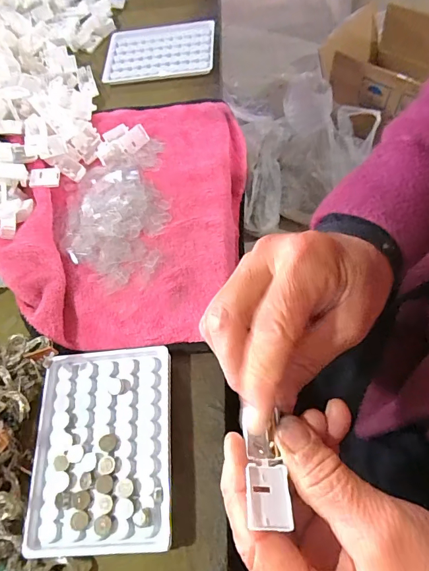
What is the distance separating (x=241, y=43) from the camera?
1.58 meters

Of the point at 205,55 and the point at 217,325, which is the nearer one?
the point at 217,325

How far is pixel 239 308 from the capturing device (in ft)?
0.68

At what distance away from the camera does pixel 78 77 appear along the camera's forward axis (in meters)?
0.47

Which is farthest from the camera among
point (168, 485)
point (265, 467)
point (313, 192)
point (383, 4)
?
point (383, 4)

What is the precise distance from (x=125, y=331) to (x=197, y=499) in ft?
0.44

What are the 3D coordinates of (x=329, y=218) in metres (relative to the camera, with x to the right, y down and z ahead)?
(0.076, -0.044, 0.268)

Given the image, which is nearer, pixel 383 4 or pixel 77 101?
pixel 77 101

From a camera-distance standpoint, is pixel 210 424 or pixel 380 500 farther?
pixel 210 424

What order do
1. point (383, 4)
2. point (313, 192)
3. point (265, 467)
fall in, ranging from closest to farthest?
point (265, 467) < point (313, 192) < point (383, 4)

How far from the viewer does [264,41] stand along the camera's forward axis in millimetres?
1603

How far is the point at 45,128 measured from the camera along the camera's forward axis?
405 millimetres

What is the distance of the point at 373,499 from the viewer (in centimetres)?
17.2

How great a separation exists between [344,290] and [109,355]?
18.2 centimetres

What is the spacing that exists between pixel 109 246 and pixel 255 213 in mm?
828

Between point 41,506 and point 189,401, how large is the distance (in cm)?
11.7

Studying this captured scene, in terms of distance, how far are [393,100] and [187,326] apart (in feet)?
3.40

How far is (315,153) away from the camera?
1.15 m

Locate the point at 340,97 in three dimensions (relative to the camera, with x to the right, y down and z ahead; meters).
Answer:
(0.337, -0.503, 1.092)

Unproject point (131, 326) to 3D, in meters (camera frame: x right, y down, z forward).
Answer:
(-0.067, 0.033, 0.329)

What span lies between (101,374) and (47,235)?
13.7 centimetres

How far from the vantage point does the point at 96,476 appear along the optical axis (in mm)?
268

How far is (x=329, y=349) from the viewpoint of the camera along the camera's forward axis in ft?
0.71
